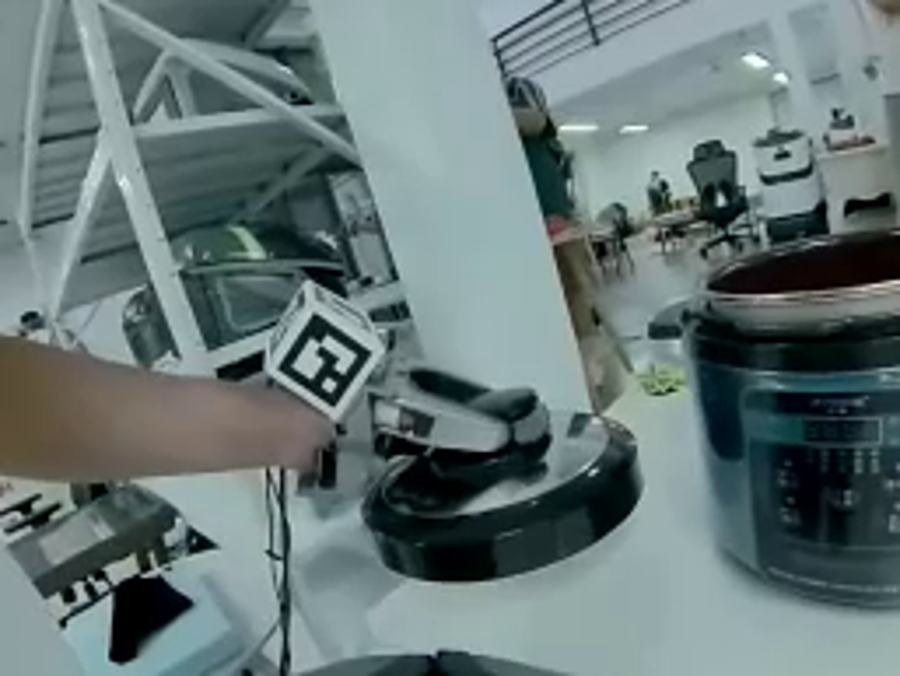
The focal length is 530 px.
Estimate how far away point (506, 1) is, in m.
5.76
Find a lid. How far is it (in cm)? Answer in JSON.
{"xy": [523, 523], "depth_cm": 34.7}
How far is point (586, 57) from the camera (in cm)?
574.6
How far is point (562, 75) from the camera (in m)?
6.00
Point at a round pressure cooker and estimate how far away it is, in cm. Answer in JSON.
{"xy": [866, 373], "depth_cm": 22.4}
